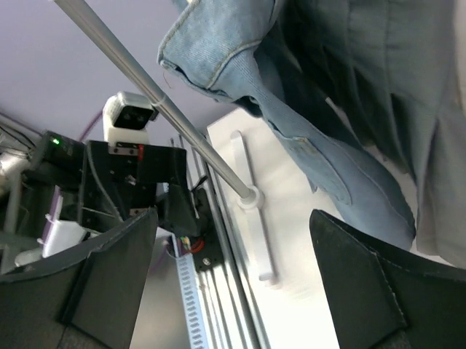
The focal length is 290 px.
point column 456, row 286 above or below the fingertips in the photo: Below.
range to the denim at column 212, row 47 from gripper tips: 10.3 cm.
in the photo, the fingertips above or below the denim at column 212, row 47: Below.
